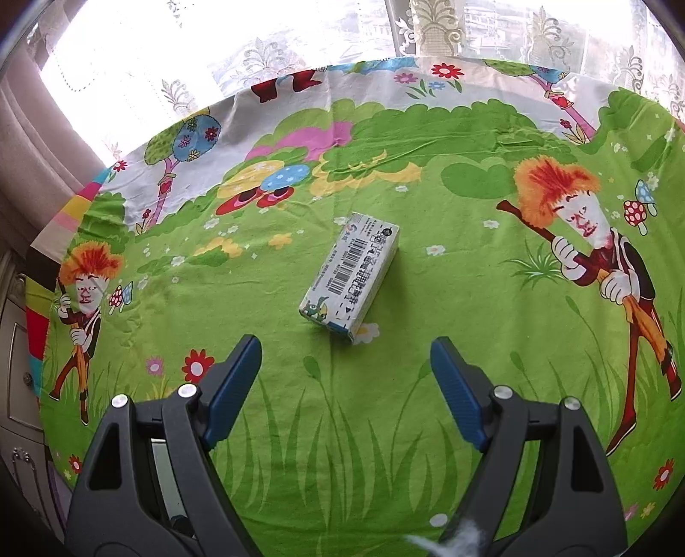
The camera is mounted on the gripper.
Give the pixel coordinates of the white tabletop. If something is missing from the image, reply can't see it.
can't see it
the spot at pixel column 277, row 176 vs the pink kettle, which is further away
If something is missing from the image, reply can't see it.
can't see it
